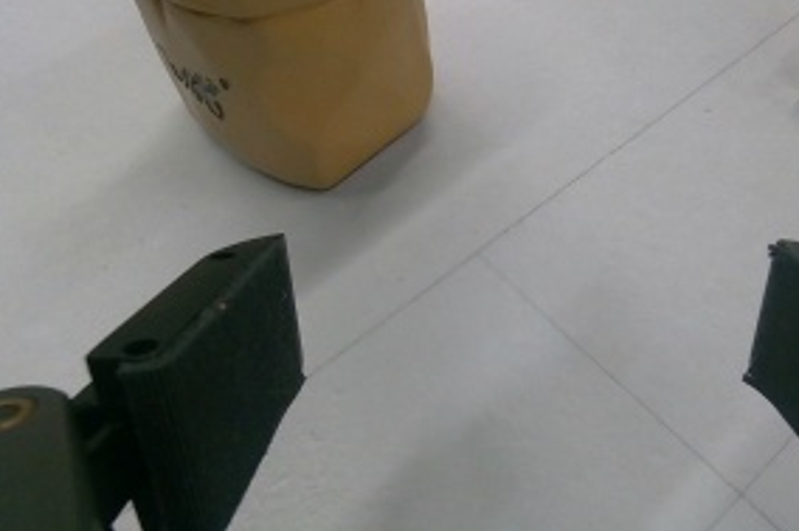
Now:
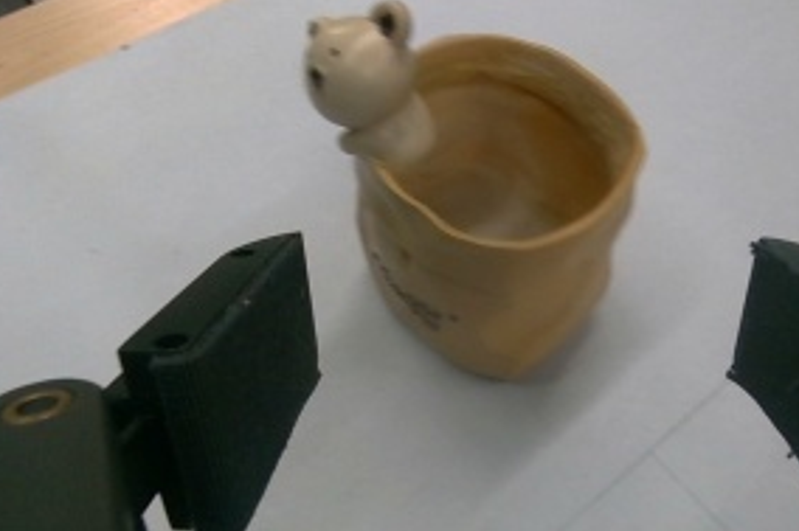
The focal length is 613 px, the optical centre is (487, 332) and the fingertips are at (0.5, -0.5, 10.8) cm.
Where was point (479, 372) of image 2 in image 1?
[289, 180]
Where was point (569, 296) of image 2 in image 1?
[355, 57]
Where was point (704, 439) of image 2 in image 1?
[538, 240]
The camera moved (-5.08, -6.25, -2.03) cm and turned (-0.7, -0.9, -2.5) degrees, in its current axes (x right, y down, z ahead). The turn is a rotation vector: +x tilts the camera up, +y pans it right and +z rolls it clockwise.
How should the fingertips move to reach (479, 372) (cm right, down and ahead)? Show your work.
In image 1: (289, 180)
Lens distortion: small
Corrected for the turn = (289, 180) rotated by (0.7, 0.9, 2.5) degrees = (306, 165)
Disparity in y = 165 - 372 = -207 px
Pixels from centre = 165 - 332 = -167 px
Depth = (focal length × move down - pixels from centre × move ahead) / disparity = (613 × (-6.25) - (-167) × (-2.03)) / (-207) = (-3831.25 - 339.01) / (-207) = -4170.26 / (-207) = 20.1 cm
Right of the camera = (x - centre x) × depth / focal length = (479 - 487) × 20.1 / 613 = -0.3 cm
Down from the camera = (y - centre y) × depth / focal length = (372 - 332) × 20.1 / 613 = 1.3 cm
From the fingertips = (right, down, depth) - fingertips = (-0.3, 1.3, 20.1) - (0.5, -0.5, 10.8) = (-0.8, 1.8, 9.3) cm
Is that point where the fingertips would close? no
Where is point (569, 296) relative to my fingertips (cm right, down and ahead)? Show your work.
In image 1: (355, 57)
Lens distortion: small
Corrected for the turn = (355, 57) rotated by (0.7, 0.9, 2.5) degrees = (377, 44)
Disparity in y = 44 - 296 = -252 px
Pixels from centre = 44 - 332 = -288 px
Depth = (focal length × move down - pixels from centre × move ahead) / disparity = (613 × (-6.25) - (-288) × (-2.03)) / (-252) = (-3831.25 - 584.64) / (-252) = -4415.89 / (-252) = 17.5 cm
Right of the camera = (x - centre x) × depth / focal length = (569 - 487) × 17.5 / 613 = 2.3 cm
Down from the camera = (y - centre y) × depth / focal length = (296 - 332) × 17.5 / 613 = -1.0 cm
From the fingertips = (right, down, depth) - fingertips = (2.3, -1.0, 17.5) - (0.5, -0.5, 10.8) = (1.8, -0.5, 6.7) cm
Is that point where the fingertips would close? no
